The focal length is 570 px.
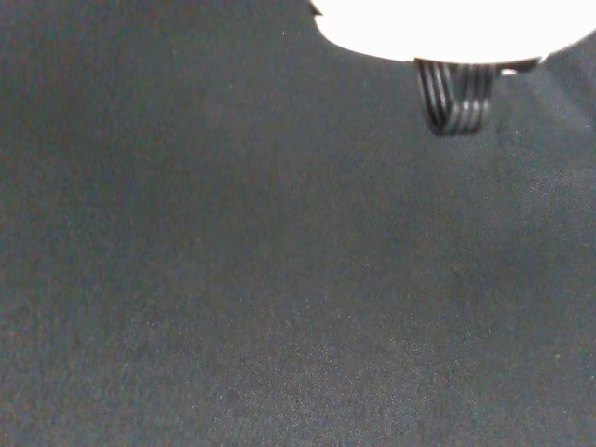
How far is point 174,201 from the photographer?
0.666 ft

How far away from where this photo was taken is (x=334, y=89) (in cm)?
20.8

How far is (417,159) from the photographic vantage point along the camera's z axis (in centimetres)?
20.9

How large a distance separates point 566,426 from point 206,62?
0.606 ft

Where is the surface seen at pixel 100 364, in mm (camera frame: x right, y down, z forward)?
(-69, 49, 198)

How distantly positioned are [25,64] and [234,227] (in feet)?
0.304

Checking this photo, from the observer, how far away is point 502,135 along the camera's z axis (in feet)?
0.693

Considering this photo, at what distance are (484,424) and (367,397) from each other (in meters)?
0.043

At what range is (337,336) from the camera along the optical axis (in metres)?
0.204

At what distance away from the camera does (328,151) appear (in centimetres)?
20.7

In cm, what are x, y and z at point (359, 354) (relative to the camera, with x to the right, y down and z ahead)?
(2.1, 4.7, 20.4)

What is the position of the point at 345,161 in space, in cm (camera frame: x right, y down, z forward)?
(1.7, -2.3, 20.8)

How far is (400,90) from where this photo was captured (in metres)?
0.209

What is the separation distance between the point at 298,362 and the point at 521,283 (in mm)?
86

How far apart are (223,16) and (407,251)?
0.108m

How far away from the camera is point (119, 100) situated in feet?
0.668

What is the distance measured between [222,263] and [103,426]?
6.9cm

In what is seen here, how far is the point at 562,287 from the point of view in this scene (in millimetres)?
210
